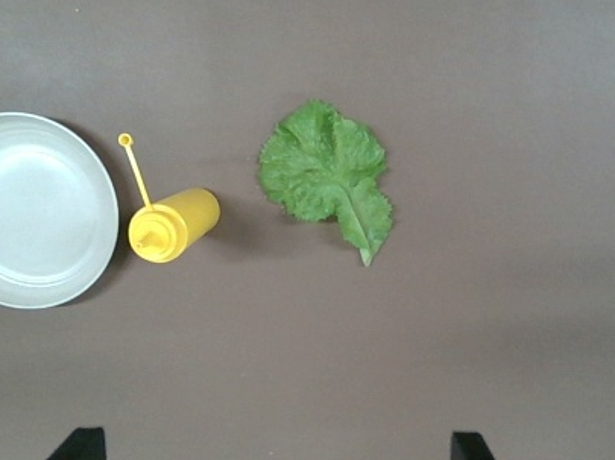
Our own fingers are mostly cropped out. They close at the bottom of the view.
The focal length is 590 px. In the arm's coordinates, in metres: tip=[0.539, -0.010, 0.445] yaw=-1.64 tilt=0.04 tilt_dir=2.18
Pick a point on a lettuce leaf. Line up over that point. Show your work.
Lettuce leaf: pixel (324, 160)
Spot straight below the gripper: (320, 229)
Gap right in the picture: about 0.005 m
Gap up in the picture: about 0.072 m
Picture right, in the arm's axes = (cos(yaw), sin(yaw)) = (cos(-1.64), sin(-1.64)) = (-0.069, -0.998)
Picture up, in the arm's axes = (-sin(yaw), cos(yaw)) = (0.998, -0.069)
Move = gap right * picture right + gap up * picture up = 0.005 * (-0.069, -0.998) + 0.072 * (0.998, -0.069) = (0.072, -0.010) m
Goal = tip + move = (0.539, -0.010) + (0.072, -0.010) = (0.611, -0.020) m
Distance to move = sqrt(0.072^2 + (-0.010)^2) = 0.073 m
Lined up before moving (within 0.02 m)? 0.073 >= 0.02, so no
